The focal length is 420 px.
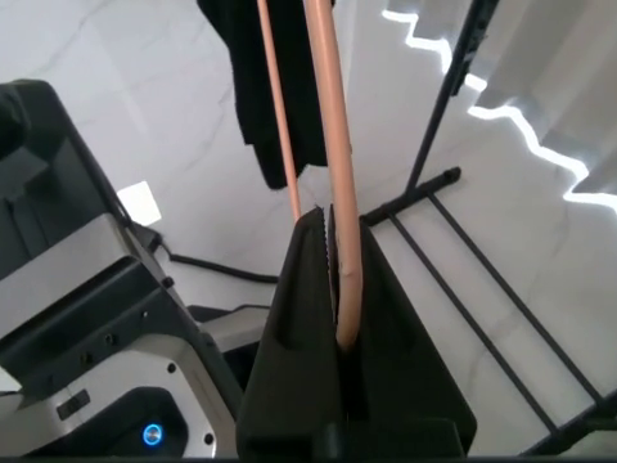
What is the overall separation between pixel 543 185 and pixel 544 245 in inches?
7.51

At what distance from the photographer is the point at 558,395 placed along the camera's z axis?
102.1cm

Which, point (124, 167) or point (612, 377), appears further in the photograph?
point (124, 167)

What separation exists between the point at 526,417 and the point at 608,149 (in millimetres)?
726

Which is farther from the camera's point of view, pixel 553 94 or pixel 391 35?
pixel 391 35

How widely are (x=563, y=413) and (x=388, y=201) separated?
688mm

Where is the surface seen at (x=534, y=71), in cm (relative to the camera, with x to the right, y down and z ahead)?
(66.0, -46.9, 123.0)

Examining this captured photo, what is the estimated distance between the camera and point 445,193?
49.51 inches

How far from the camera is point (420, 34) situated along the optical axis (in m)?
1.508

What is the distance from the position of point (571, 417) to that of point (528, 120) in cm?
86.0

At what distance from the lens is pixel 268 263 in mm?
1172

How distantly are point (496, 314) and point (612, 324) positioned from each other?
0.284 m

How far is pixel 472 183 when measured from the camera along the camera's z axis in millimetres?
1266

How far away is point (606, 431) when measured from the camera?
953 mm

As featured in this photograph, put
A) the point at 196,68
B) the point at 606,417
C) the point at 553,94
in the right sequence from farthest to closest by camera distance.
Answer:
the point at 196,68
the point at 553,94
the point at 606,417

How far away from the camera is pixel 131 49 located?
1.541 metres

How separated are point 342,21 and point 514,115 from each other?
2.319 feet

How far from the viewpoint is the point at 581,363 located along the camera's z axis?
3.435ft

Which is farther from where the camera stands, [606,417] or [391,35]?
[391,35]

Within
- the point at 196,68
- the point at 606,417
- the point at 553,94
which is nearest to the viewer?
the point at 606,417

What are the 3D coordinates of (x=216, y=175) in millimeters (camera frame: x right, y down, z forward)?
(-287, -175, 1290)

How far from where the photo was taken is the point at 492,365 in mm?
1056

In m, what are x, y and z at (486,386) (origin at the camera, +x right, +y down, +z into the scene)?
(0.440, 0.383, 1.037)
